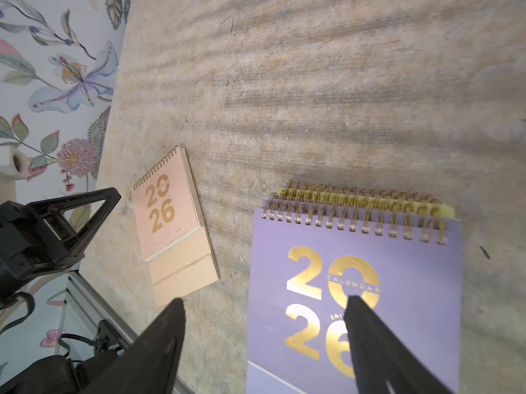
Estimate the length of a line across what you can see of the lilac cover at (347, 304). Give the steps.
True size ≈ 15.0 cm
Endpoints: (249, 301), (460, 309)
Apparent size = √((460 - 249)² + (309 - 301)²) = 211 px
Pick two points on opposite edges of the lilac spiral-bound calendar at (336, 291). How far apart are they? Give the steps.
True size ≈ 15.0 cm
Endpoints: (249, 288), (461, 296)
Apparent size = √((461 - 249)² + (296 - 288)²) = 212 px
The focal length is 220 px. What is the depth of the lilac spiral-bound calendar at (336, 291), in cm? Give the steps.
Distance from the camera = focal length × true size / apparent size = 220 × 15.0 / 212 = 15.6 cm
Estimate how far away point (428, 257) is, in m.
0.138
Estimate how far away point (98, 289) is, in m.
0.481
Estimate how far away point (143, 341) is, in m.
0.070
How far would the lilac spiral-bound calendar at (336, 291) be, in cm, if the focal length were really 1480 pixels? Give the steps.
Distance from the camera = focal length × true size / apparent size = 1480 × 15.0 / 212 = 104.7 cm
